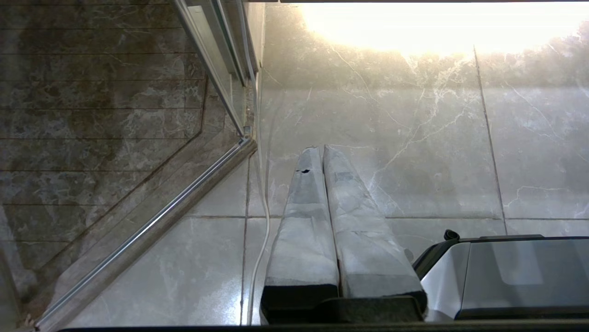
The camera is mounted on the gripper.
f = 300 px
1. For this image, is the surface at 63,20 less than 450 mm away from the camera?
No.
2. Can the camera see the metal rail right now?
Yes.
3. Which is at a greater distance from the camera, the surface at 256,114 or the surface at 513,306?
The surface at 256,114, it's more distant.
